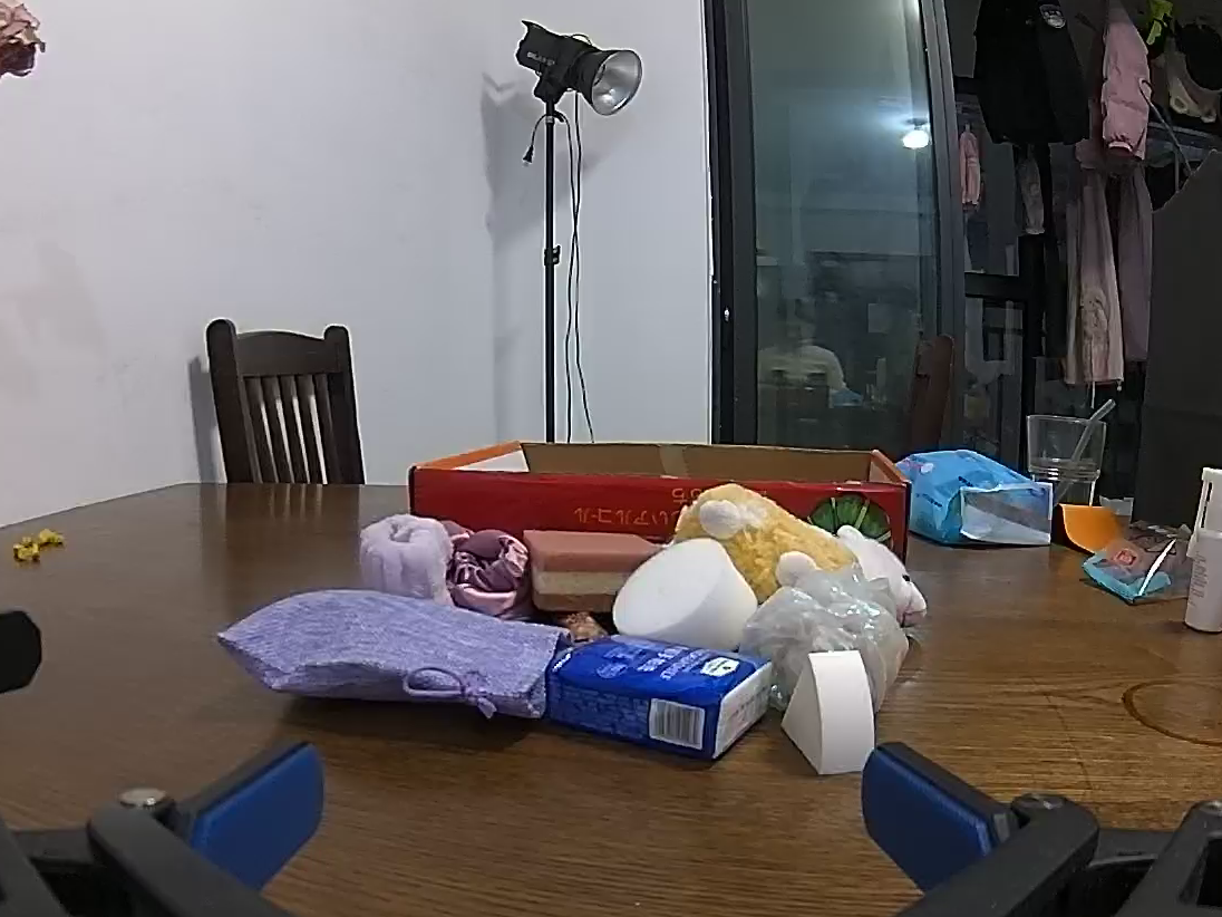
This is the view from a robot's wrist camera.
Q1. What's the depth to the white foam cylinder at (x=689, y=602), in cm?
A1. Estimated at 34.4 cm.

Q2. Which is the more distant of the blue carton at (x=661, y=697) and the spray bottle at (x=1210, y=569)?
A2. The more distant is the spray bottle.

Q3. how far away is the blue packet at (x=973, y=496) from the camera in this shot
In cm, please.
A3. 60.9 cm.

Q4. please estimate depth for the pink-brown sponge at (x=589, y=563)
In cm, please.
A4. Approximately 41.5 cm.

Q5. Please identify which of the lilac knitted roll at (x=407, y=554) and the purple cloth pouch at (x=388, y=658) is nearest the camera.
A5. The nearer one is the purple cloth pouch.

